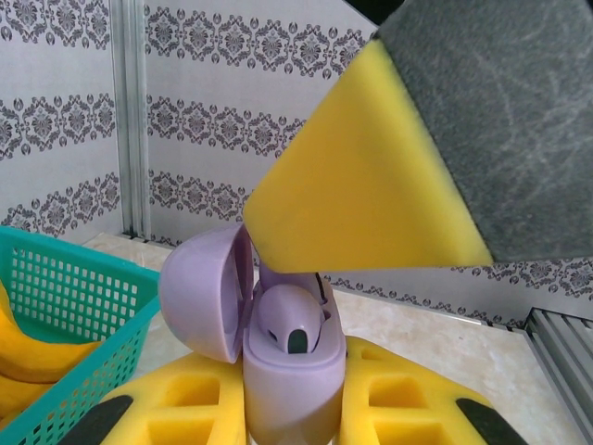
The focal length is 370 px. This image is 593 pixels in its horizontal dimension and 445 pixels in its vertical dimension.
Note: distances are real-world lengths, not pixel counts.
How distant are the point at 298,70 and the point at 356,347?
534 millimetres

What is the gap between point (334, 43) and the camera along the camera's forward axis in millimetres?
524

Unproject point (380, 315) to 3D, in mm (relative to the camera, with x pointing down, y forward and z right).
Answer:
(131, 531, 131)

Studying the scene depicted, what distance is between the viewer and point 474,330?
0.53 meters

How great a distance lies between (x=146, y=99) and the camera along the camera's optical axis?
0.63 m

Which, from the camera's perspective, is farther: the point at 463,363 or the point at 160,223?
the point at 160,223

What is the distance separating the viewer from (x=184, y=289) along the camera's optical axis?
69 millimetres

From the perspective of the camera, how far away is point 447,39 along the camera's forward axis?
4.2 centimetres

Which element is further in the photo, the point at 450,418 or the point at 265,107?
the point at 265,107

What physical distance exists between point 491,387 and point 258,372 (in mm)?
464

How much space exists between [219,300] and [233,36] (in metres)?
0.58

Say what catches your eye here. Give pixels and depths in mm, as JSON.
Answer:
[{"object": "case", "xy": [287, 385], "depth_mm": 67}]

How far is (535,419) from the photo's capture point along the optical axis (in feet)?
1.29

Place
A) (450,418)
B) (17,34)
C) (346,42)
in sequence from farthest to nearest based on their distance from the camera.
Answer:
(346,42), (17,34), (450,418)

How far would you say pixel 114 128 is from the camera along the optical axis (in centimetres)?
62.0

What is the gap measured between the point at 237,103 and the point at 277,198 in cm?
56.9

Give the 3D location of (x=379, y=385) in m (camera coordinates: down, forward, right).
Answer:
(0.031, 0.072, 0.018)

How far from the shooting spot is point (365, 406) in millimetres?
65
